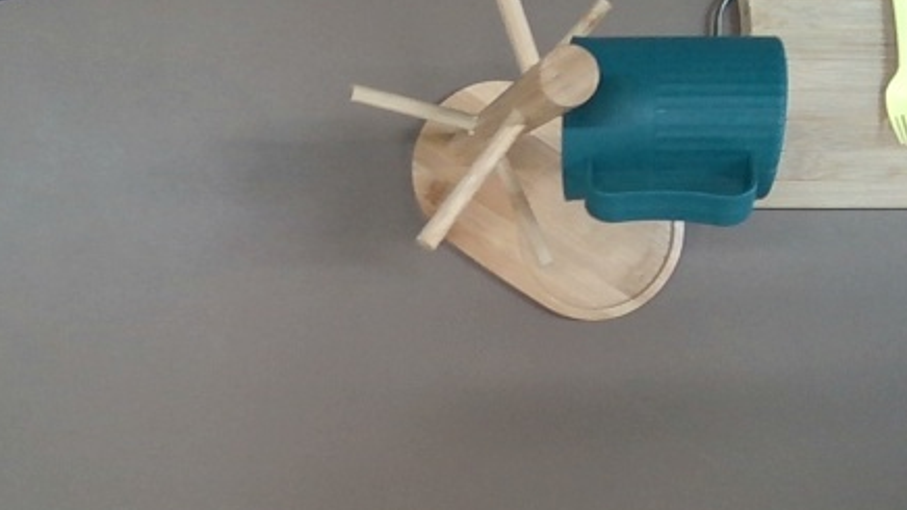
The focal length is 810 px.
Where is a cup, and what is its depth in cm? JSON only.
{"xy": [677, 132], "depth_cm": 35.4}
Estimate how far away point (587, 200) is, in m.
0.38
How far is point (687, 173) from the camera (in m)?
0.36
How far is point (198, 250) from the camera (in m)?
0.60
